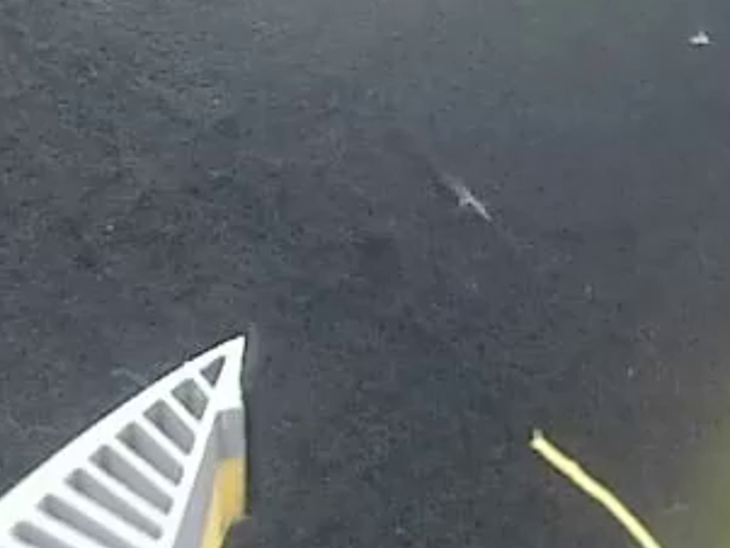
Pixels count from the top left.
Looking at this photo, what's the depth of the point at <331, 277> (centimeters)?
It's about 26.3 cm away.
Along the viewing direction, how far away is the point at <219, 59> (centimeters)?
I'd say 29.8 cm.
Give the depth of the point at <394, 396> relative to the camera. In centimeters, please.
Close to 24.8 cm.
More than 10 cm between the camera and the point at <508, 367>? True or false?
True.
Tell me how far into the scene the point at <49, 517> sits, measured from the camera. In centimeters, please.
Roughly 10.2 cm.
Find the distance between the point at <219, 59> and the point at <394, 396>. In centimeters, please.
It's about 11.0 cm.
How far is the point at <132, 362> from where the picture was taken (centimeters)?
23.1 cm, roughly.
